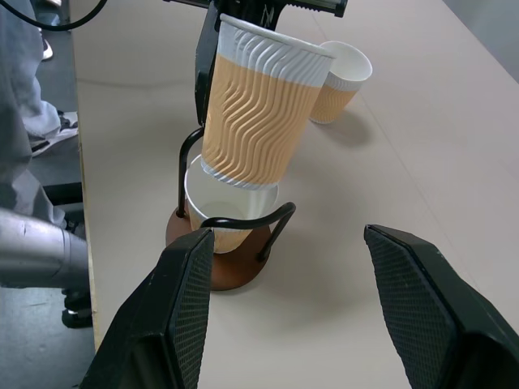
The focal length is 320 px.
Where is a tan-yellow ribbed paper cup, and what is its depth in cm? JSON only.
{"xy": [269, 76], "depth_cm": 15.5}
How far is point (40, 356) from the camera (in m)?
0.84
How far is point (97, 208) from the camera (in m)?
0.30
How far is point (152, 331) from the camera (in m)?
0.06
